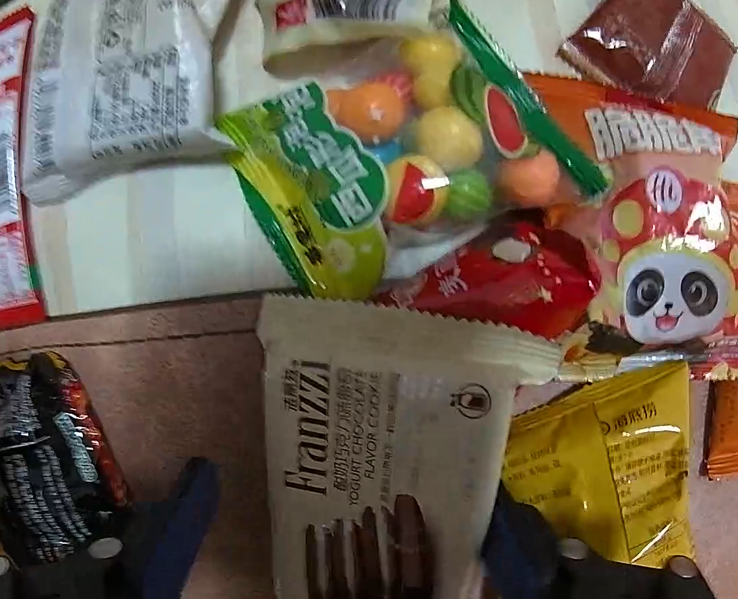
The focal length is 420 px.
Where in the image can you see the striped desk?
(152,248)

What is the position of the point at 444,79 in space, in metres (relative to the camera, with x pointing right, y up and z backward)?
(0.026, 0.073, -0.124)

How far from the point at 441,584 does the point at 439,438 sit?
1.49 inches

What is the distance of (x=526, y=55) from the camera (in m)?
0.126

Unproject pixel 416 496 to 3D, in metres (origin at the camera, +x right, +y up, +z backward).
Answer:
(0.010, -0.040, -0.078)

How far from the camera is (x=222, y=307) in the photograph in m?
0.132

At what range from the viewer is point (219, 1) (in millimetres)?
110

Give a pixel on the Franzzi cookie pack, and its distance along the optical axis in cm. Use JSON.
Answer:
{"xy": [381, 491], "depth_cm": 8.0}

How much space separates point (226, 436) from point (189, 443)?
16 millimetres

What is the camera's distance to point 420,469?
0.077 metres

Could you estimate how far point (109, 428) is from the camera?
0.135 meters

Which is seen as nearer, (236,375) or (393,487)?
(393,487)

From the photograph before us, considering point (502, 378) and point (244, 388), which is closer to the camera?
point (502, 378)

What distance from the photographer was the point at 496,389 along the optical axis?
73 mm

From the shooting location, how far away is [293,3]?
114mm

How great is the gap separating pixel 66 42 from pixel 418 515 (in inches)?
7.62

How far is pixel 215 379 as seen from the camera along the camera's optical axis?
0.136 m

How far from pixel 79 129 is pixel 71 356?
87 millimetres
